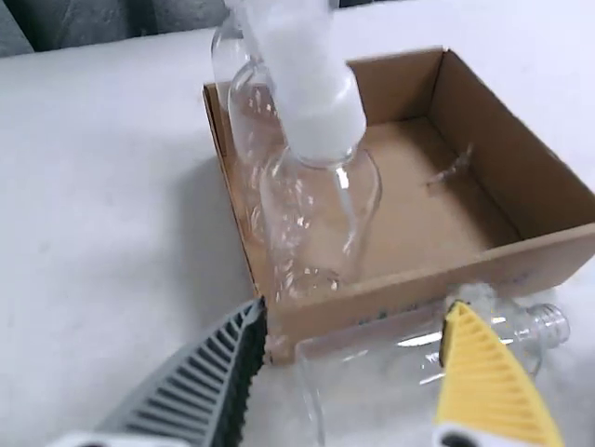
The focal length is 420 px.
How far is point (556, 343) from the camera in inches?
7.69

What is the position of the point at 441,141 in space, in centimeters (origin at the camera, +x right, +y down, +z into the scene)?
(9.4, -5.5, 27.9)

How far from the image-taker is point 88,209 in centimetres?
25.1

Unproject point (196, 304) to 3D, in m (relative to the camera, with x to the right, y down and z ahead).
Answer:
(-0.051, 0.040, 0.209)

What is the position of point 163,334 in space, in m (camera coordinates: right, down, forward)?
(-0.065, 0.053, 0.199)

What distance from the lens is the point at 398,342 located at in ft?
0.65

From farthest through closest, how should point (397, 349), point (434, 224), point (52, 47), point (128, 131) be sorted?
point (52, 47) > point (128, 131) > point (434, 224) > point (397, 349)

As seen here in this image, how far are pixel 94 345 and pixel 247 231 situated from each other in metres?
0.09

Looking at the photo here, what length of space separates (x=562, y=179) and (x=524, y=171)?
2.3 centimetres

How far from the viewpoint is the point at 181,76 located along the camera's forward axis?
1.109 feet

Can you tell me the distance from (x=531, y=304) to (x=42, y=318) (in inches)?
9.54

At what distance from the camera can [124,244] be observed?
23.4 centimetres

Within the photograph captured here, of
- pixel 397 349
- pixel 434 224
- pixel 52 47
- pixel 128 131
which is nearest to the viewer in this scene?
pixel 397 349

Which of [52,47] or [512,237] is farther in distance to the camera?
[52,47]

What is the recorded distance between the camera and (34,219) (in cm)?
24.7

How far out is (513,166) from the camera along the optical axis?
0.22 m

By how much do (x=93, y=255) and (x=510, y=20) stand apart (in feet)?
1.31

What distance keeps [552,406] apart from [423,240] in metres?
0.10

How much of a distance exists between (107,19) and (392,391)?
0.40m

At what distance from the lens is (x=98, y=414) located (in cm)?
17.7

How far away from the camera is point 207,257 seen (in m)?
0.23

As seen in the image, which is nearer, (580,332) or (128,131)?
(580,332)

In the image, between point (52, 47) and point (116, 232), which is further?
point (52, 47)
